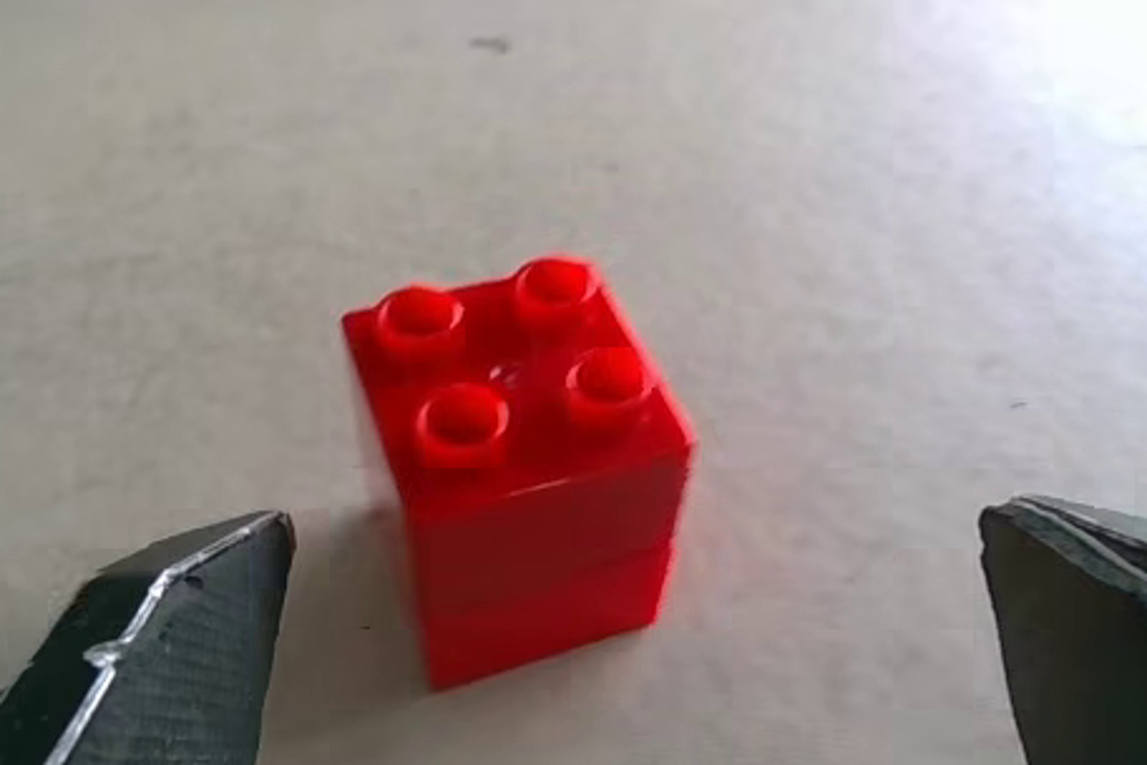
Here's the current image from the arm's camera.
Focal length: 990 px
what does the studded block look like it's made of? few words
Shiny hard plastic
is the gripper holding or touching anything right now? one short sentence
No, the jaws are open and not touching anything.
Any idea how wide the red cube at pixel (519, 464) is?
Roughly 0.031 m
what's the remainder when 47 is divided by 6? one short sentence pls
The remainder is 5.
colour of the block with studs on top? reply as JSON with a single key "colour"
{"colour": "red"}
